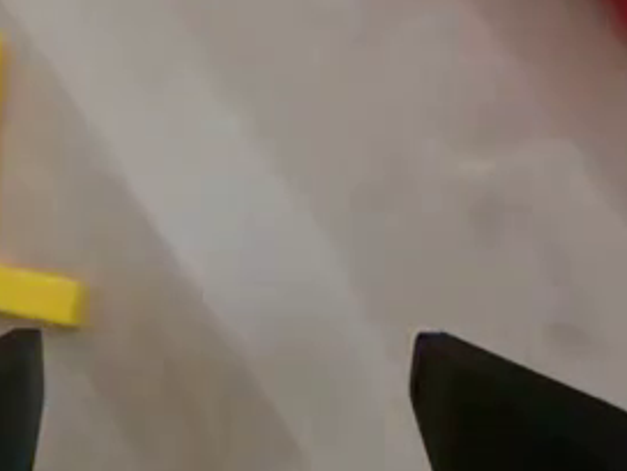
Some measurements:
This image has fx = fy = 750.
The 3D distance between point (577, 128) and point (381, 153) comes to 0.072 metres.
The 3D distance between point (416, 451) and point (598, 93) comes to 0.145 metres.
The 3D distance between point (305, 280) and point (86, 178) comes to 0.085 metres.
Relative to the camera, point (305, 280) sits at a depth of 0.267 metres.
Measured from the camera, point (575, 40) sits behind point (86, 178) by 0.039 metres.
